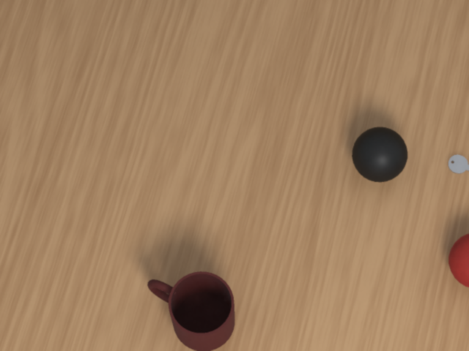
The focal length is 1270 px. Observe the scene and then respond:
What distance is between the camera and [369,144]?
1583 millimetres

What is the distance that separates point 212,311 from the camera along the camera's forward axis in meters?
1.580

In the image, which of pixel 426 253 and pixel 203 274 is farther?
pixel 426 253

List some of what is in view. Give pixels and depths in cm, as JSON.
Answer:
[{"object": "mug", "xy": [198, 309], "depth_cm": 158.0}]

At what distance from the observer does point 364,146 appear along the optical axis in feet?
5.203

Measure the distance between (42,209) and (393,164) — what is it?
452 millimetres

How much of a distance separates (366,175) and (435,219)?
11.0 centimetres

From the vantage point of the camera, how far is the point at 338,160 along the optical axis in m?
1.647

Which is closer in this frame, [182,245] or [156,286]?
[156,286]

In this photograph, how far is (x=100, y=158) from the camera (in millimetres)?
1652

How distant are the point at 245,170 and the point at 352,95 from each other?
0.578ft

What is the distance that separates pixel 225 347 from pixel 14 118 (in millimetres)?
416

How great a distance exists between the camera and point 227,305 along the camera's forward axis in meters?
1.582

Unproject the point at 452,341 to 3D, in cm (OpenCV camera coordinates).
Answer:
(27.0, 20.6, 156.8)

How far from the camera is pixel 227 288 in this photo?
149.6cm

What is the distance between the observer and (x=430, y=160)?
164.6cm

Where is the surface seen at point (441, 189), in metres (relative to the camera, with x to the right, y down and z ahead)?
(0.267, 0.017, 1.633)
